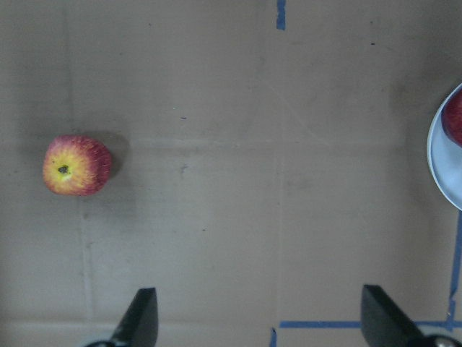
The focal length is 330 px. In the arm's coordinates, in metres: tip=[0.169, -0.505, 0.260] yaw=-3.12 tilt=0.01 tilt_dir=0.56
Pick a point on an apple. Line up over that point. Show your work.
Apple: at (77, 162)
Spot straight below the gripper: (244, 199)
Error right in the picture: about -0.177 m
Error up in the picture: about 0.054 m
Picture right, in the arm's axes = (cos(yaw), sin(yaw)) = (cos(-3.12), sin(-3.12)) = (-1.000, -0.022)
Picture up, in the arm's axes = (-sin(yaw), cos(yaw)) = (0.022, -1.000)
Move = error right * picture right + error up * picture up = -0.177 * (-1.000, -0.022) + 0.054 * (0.022, -1.000) = (0.178, -0.050) m
Target = tip + move = (0.169, -0.505) + (0.178, -0.050) = (0.347, -0.555) m
Length of the move = sqrt(0.178^2 + (-0.050)^2) = 0.185 m
Lined up to begin with (within 0.02 m)? 0.185 >= 0.02, so no
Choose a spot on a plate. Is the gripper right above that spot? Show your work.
Plate: at (443, 152)
Spot straight below the gripper: (244, 199)
Error right in the picture: about 0.243 m
Error up in the picture: about 0.057 m
Picture right, in the arm's axes = (cos(yaw), sin(yaw)) = (cos(-3.12), sin(-3.12)) = (-1.000, -0.022)
Picture up, in the arm's axes = (-sin(yaw), cos(yaw)) = (0.022, -1.000)
Move = error right * picture right + error up * picture up = 0.243 * (-1.000, -0.022) + 0.057 * (0.022, -1.000) = (-0.242, -0.062) m
Target = tip + move = (0.169, -0.505) + (-0.242, -0.062) = (-0.073, -0.567) m
Length of the move = sqrt((-0.242)^2 + (-0.062)^2) = 0.250 m
Lined up (within 0.02 m)? 0.250 >= 0.02, so no
